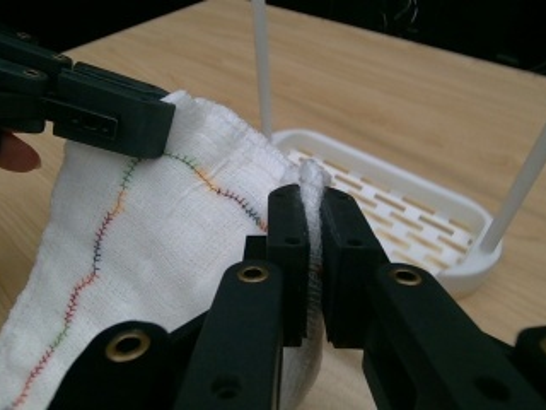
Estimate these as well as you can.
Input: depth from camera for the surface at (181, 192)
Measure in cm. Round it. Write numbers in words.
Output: Thirteen centimetres.
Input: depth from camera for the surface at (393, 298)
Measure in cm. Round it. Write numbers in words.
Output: Six centimetres.
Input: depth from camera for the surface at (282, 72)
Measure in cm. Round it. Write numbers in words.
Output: Forty centimetres.
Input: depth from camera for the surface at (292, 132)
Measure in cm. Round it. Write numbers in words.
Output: Twenty-eight centimetres.
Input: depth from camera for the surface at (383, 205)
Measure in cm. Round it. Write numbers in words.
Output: Twenty-four centimetres.
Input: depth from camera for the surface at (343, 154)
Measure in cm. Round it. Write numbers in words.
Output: Twenty-seven centimetres.
